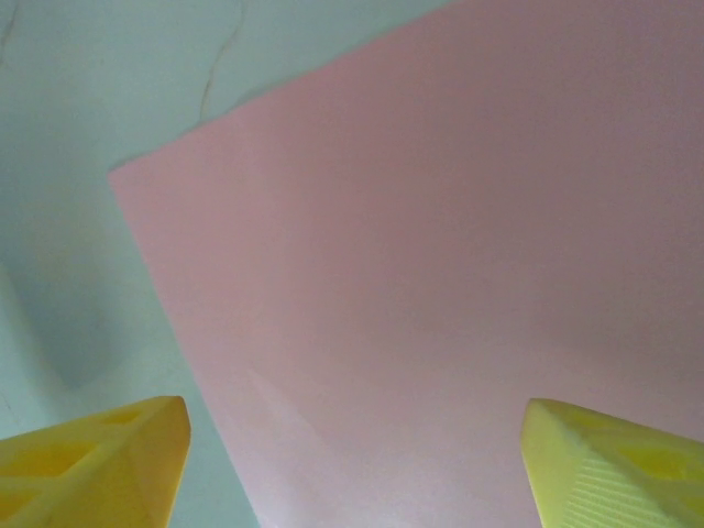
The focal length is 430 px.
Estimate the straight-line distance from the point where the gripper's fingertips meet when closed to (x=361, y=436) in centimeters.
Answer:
6.9

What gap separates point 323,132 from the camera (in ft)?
0.391

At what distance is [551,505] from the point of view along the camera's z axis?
0.082 metres

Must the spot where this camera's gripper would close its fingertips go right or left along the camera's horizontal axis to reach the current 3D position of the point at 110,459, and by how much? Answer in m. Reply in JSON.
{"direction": "left", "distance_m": 0.038}

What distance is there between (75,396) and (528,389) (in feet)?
0.969

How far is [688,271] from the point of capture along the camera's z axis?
0.088 metres

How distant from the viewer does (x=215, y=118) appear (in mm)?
137

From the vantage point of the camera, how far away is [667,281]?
0.090 metres

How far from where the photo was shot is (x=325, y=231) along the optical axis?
0.131m

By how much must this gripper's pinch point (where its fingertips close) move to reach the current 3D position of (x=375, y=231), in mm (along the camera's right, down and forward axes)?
(6, -43, 28)

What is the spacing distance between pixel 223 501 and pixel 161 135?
19.1cm

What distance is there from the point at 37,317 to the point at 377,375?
24.6cm

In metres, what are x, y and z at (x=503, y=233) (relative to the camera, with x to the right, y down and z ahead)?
(0.037, -0.007, 0.104)

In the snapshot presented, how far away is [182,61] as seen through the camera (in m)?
0.136

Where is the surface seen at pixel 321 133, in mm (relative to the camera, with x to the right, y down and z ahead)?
(-8, -36, 120)

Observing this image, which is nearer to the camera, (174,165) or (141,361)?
(174,165)

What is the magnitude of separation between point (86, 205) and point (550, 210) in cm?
19.3

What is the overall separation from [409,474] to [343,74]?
0.429 feet

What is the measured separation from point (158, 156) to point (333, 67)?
82 millimetres

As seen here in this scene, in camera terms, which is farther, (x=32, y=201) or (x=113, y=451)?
(x=32, y=201)

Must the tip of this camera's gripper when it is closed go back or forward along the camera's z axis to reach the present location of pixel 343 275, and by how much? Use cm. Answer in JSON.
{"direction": "forward", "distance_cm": 4.0}

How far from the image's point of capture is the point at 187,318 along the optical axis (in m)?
0.186

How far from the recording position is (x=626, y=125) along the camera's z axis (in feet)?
0.276

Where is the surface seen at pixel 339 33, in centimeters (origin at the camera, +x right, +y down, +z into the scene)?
(-0.3, -5.7, 10.7)

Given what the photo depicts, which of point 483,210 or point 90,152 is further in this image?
point 90,152

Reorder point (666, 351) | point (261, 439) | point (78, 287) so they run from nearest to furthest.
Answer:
point (666, 351), point (261, 439), point (78, 287)

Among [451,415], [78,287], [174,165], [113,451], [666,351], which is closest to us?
[113,451]
